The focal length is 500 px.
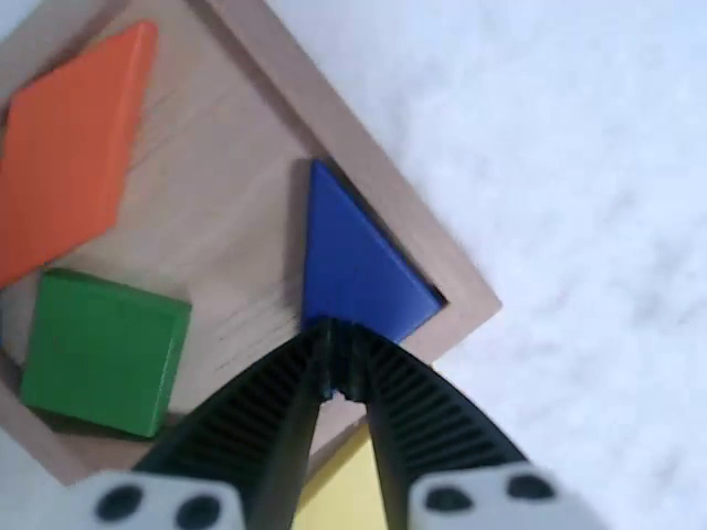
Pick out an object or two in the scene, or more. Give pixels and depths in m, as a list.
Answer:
- tray (365,166): 0.116 m

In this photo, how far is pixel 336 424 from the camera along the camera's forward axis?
0.133 m

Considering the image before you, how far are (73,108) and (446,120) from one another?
0.084 m

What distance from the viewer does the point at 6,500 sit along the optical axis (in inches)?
5.52

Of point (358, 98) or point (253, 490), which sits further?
point (358, 98)

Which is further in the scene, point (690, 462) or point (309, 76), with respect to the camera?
point (690, 462)

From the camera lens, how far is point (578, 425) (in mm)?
138

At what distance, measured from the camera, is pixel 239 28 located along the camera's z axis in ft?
0.358

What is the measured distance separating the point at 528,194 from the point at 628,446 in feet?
0.256

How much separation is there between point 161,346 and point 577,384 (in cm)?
10.9

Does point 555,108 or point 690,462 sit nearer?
point 555,108

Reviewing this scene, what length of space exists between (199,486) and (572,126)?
4.19 inches

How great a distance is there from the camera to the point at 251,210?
12.2 centimetres

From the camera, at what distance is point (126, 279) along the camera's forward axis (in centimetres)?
12.7

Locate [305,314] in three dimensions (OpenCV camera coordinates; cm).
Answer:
(-1.5, 1.2, 12.5)

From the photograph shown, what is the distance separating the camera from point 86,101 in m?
0.111

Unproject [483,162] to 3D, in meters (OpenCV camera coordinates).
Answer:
(0.028, -0.024, 0.118)

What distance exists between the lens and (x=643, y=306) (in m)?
0.129
